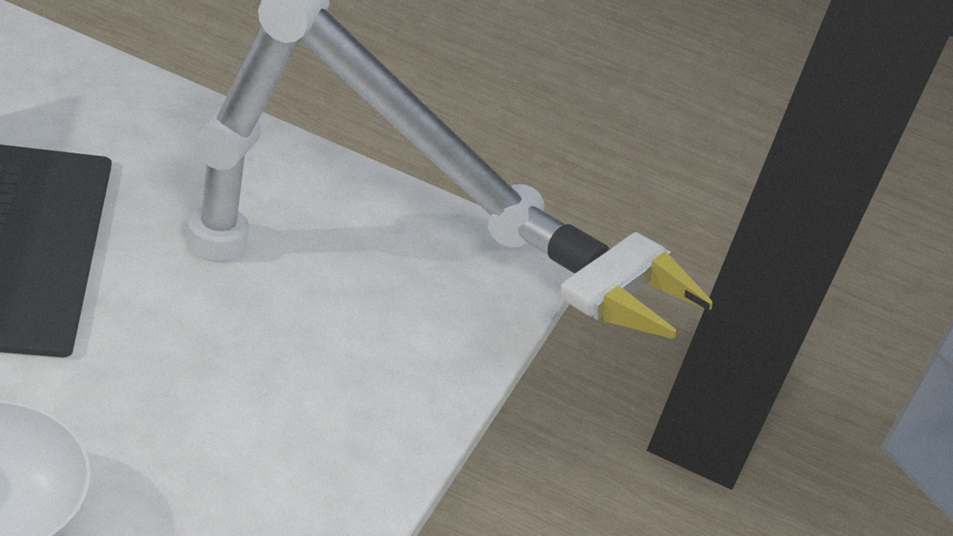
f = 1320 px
Prompt: Looking at this photo, what's the depth of pixel x=237, y=173 (metres)?
Response: ~1.46 meters

Prompt: distance camera pixel x=97, y=203
Report lengths in metres.
Response: ~1.53 meters

Prompt: Depth reading at pixel x=403, y=39 (metres)?
Response: ~3.40 meters

Prompt: Say the depth of pixel x=578, y=236. Report lengths in metres.
Response: ~1.48 meters

Prompt: What is the distance between the camera and pixel x=296, y=54 (metres)?
Response: ~3.23 meters

Prompt: For this image, determine the depth of pixel x=99, y=158. Report lengths in metres.
Response: ~1.60 meters

